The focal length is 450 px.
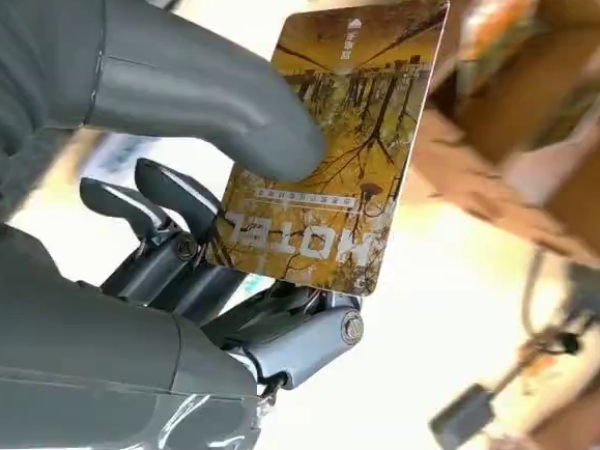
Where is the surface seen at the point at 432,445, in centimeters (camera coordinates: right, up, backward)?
(14.0, -23.2, -46.2)

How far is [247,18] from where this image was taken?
28.3 centimetres

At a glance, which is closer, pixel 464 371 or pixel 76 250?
pixel 76 250

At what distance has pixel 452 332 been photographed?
0.41 metres

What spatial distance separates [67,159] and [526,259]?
394 mm

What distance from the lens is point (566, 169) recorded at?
0.28 m

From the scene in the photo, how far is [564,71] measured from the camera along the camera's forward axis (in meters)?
0.23

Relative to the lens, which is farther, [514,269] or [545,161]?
[514,269]

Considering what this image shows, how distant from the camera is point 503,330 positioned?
17.48 inches

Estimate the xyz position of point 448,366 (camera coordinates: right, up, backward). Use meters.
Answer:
(0.145, -0.138, -0.429)

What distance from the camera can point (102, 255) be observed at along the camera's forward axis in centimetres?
29.6

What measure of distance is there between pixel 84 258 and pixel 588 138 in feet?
1.09

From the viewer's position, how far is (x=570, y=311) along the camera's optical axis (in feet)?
1.56

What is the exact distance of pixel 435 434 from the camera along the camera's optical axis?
0.44 m

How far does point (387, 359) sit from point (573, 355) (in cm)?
24.1

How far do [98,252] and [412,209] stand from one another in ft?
0.74

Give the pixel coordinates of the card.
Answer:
[337,143]
